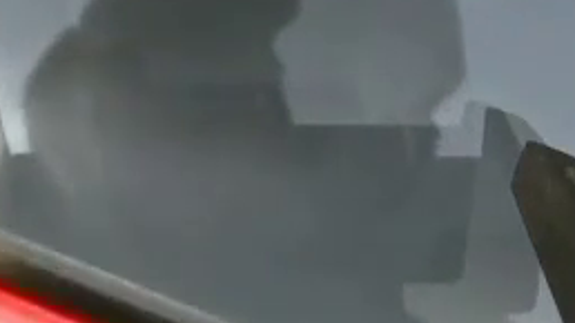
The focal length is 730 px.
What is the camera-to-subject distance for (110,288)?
0.465ft

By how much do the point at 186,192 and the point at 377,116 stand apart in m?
0.04

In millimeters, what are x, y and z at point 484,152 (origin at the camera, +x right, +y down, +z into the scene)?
(38, -2, 152)

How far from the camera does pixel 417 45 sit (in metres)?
0.15

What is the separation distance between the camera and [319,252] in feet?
0.48

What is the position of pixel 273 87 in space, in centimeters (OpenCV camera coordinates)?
(-0.4, -1.4, 14.5)

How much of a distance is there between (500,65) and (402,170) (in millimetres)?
28

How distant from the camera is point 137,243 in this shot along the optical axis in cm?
14.1

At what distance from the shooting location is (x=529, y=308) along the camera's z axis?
154 millimetres

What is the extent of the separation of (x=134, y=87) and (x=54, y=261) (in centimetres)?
3.8

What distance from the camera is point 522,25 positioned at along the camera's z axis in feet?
0.50

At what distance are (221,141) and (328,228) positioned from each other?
2.7cm

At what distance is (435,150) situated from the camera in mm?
151

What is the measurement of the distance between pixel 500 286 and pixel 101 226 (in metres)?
0.08

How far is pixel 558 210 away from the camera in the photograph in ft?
0.39

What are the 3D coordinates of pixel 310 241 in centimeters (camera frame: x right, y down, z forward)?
(0.4, 1.6, 14.7)

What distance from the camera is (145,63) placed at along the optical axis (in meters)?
0.14

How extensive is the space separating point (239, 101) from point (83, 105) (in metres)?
0.03
